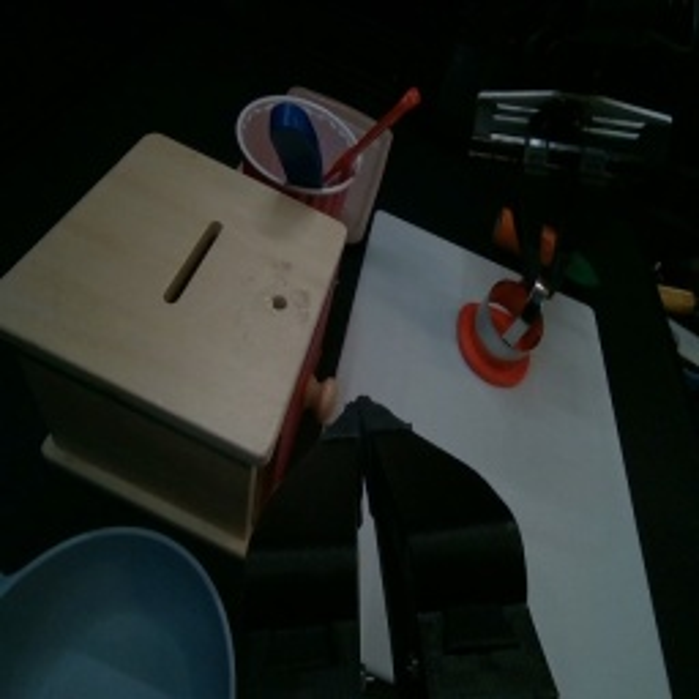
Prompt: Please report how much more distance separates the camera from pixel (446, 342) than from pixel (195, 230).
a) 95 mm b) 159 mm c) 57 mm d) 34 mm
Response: b) 159 mm

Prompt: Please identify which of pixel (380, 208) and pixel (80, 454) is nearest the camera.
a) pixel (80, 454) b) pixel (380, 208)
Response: a) pixel (80, 454)

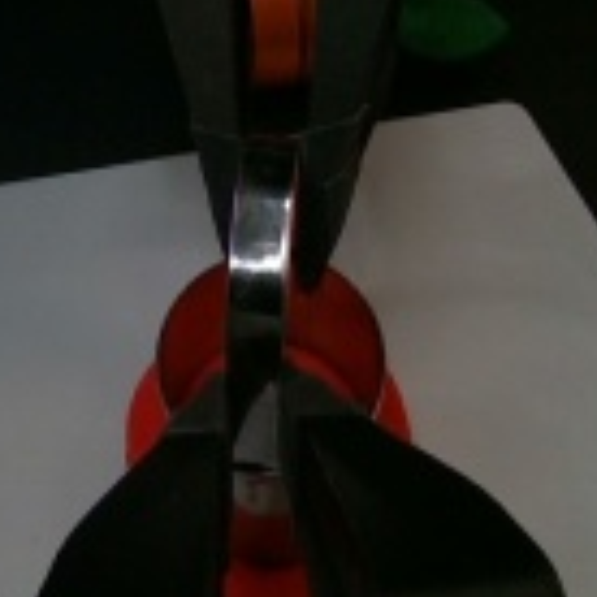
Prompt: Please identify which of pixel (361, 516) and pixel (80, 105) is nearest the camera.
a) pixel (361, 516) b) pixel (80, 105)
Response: a) pixel (361, 516)

